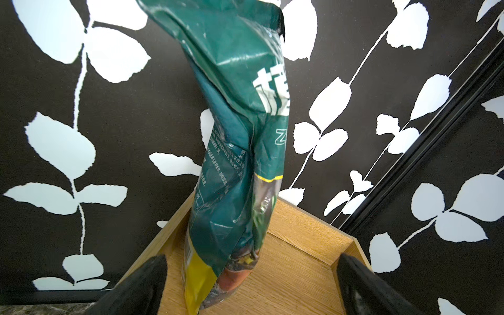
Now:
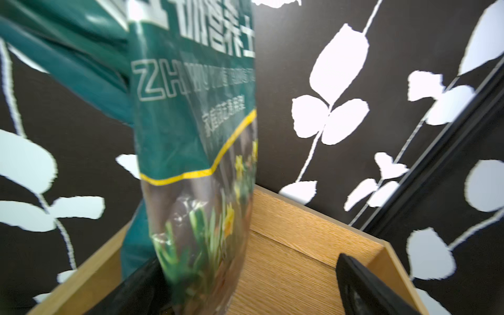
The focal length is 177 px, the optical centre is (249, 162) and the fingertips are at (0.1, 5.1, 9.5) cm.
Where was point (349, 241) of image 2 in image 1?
[329, 236]
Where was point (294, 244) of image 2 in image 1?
[286, 237]
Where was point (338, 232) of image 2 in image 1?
[321, 229]
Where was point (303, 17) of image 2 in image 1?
[310, 69]
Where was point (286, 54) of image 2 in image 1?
[295, 92]
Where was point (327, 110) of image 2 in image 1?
[319, 135]
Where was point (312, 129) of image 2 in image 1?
[306, 147]
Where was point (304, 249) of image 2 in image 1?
[293, 241]
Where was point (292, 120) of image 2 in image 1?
[293, 139]
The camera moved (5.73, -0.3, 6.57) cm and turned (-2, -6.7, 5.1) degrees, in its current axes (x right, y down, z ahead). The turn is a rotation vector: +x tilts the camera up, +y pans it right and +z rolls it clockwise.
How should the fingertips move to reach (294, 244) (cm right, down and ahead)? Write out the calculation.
In image 1: (286, 237)
Lens distortion: small
Corrected for the turn = (286, 237) rotated by (2, 6.7, -5.1) degrees = (314, 228)
Parallax in x = 314 − 294 = 20 px
Pixels from centre = 314 − 249 = 65 px
Depth = (focal length × move right − pixels from centre × move ahead) ÷ parallax = (177 × 5.73 − 65 × 6.57) ÷ 20 = (1014.21 − 427.05) ÷ 20 = 587.16 ÷ 20 = 29.4 cm
Right of the camera ≈ 7.5 cm
Down from the camera ≈ 12.7 cm
Offset = (right, down, depth) − fingertips = (7.5, 12.7, 29.4) − (0.1, 5.1, 9.5) = (7.4, 7.6, 19.9) cm
Between the fingers? no
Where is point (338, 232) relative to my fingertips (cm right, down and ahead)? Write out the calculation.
In image 1: (321, 229)
Lens distortion: small, but non-square pixels can throw off triangulation
Estimated depth ≈ 26.9 cm
Right of the camera ≈ 13.6 cm
Down from the camera ≈ 10.0 cm
Offset = (right, down, depth) − fingertips = (13.6, 10.0, 26.9) − (0.1, 5.1, 9.5) = (13.5, 4.9, 17.4) cm
Between the fingers? no
